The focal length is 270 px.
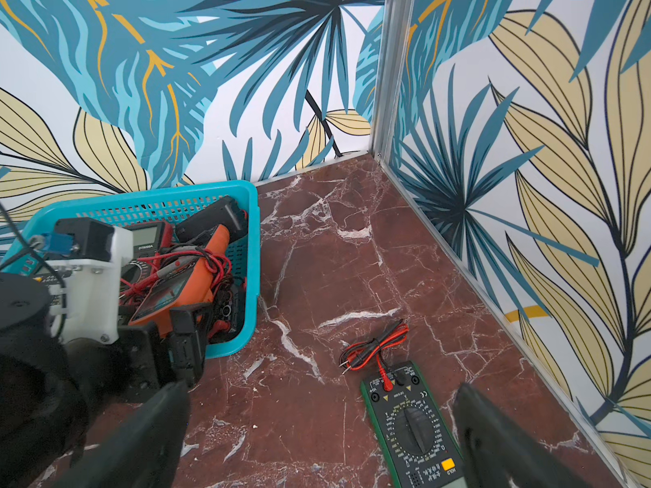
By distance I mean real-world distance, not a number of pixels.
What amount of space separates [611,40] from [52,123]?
69.8cm

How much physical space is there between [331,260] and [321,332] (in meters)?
0.121

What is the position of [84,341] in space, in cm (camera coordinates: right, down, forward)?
(-18.6, 7.0, 20.5)

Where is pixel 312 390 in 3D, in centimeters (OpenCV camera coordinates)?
(-1.9, 18.5, 37.4)

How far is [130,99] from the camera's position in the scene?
429 mm

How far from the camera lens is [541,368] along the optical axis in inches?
17.32

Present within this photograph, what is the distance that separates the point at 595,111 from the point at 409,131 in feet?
1.080

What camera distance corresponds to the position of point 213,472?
1.066ft

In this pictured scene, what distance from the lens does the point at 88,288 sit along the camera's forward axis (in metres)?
0.212

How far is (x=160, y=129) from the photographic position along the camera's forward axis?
477 mm

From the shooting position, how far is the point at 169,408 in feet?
0.274

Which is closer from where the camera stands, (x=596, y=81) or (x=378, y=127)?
(x=596, y=81)

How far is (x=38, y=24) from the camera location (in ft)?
1.098

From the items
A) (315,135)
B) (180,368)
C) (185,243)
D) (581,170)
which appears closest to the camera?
(180,368)

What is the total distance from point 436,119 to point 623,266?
31.9 centimetres

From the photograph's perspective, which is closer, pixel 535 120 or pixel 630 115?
pixel 630 115

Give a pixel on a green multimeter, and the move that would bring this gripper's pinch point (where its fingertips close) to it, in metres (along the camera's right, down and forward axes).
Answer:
[414,427], offset (0.105, 0.148, 0.228)

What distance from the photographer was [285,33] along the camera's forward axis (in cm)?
45.2
